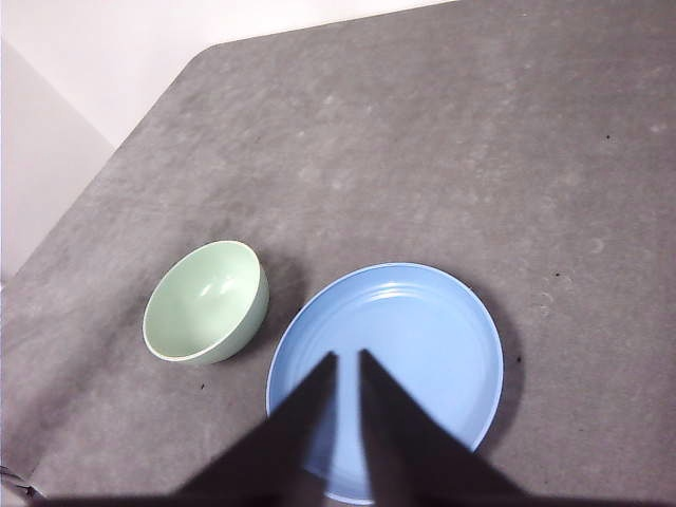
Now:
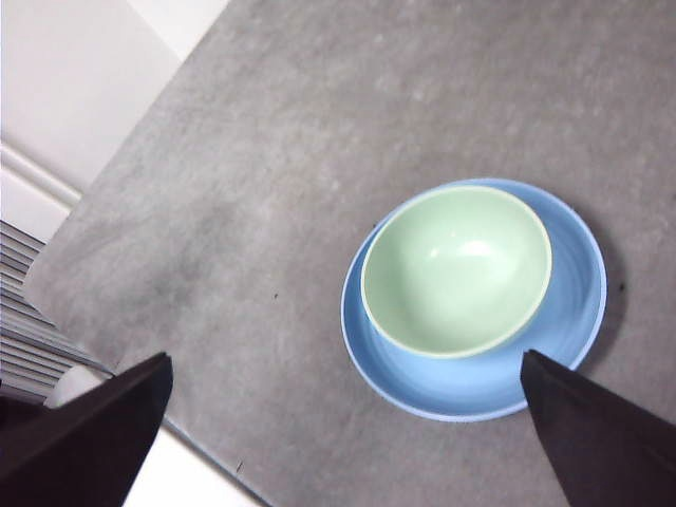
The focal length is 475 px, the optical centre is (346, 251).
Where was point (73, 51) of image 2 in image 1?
[2, 141]
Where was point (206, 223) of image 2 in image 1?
[132, 313]
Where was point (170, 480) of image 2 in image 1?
out of view
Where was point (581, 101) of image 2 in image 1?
[475, 191]
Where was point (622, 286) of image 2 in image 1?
[519, 359]
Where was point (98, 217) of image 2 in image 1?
[19, 311]
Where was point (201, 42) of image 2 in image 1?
[132, 135]
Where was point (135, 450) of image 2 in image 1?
on the gripper
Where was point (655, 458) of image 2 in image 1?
on the gripper
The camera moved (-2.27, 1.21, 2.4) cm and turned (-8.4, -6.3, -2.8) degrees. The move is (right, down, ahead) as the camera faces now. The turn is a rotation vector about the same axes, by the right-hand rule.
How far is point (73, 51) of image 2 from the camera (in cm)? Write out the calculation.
In image 1: (2, 141)
Lens distortion: small
Without the rotation = (2, 141) rotated by (8.4, 6.3, 2.8) degrees = (70, 60)
Parallax in y = 60 − 51 = 9 px, too small to triangulate
Estimated depth ≈ 123.0 cm
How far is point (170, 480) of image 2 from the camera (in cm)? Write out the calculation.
In image 1: out of view, so can't triangulate
Estimated depth ≈ 42.7 cm
